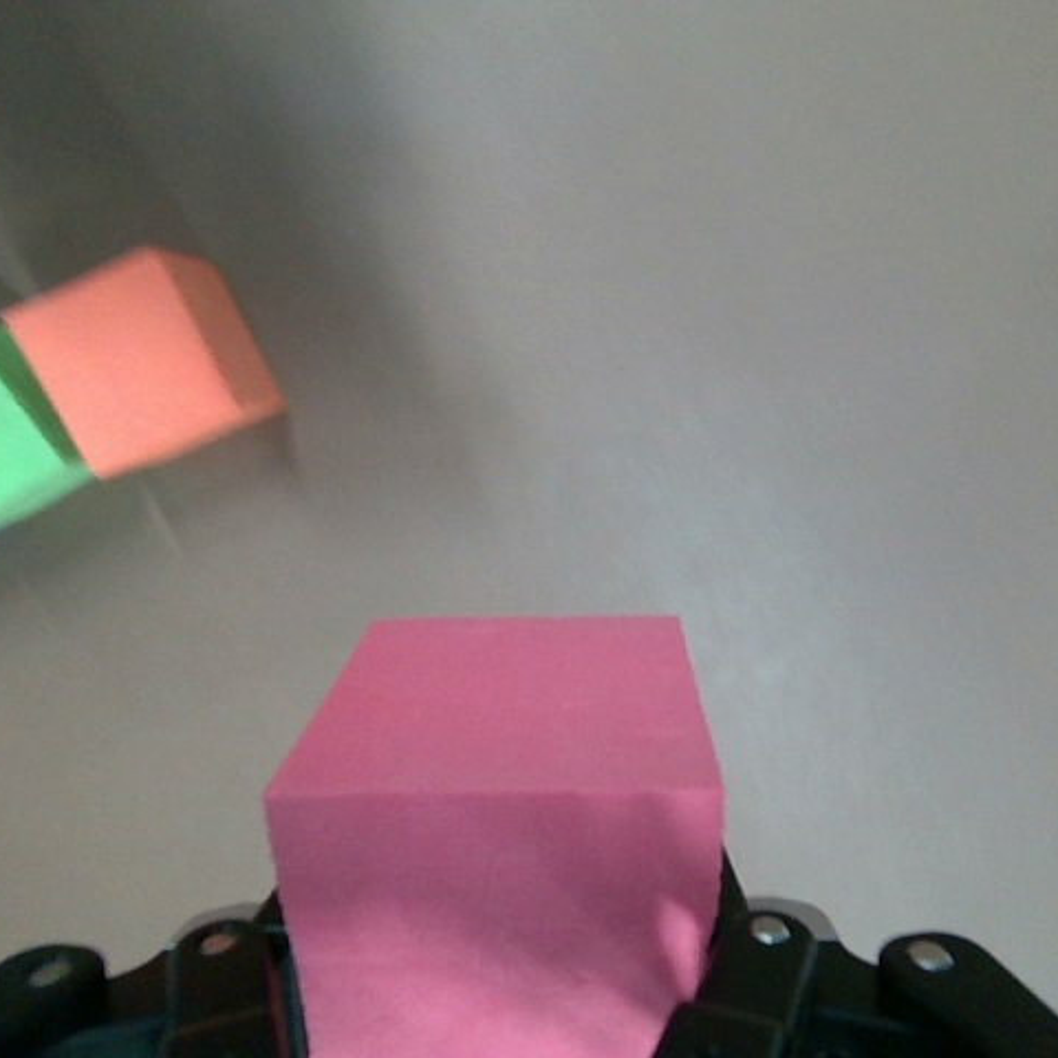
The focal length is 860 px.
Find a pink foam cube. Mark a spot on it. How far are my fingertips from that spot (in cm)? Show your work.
Where the fingertips would meet: at (519, 843), depth ≈ 16.4 cm
Pink foam cube: at (494, 805), depth ≈ 10.6 cm
Ahead = object depth − fingertip depth = 10.6 − 16.4 = -5.8 cm
Right of the fingertips ≈ 0.1 cm
Down from the fingertips ≈ -2.6 cm
Total distance = √(ahead² + right² + down²) = √((-5.8)² + 0.1² + (-2.6)²) = 6.4 cm
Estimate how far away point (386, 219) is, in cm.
34.9
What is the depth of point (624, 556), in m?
0.38
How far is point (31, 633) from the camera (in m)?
0.38
